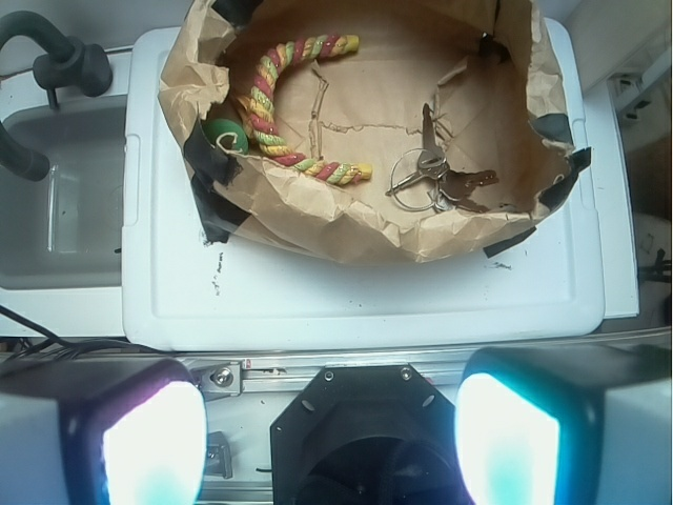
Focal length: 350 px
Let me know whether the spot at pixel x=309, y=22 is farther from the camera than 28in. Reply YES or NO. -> NO.
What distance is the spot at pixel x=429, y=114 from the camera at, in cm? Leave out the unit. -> 29.1
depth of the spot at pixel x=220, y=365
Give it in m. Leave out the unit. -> 0.280
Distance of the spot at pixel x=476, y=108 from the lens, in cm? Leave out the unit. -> 28.4
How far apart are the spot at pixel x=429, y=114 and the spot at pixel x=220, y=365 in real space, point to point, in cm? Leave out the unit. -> 27.3
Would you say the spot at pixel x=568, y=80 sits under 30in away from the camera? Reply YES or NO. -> YES.
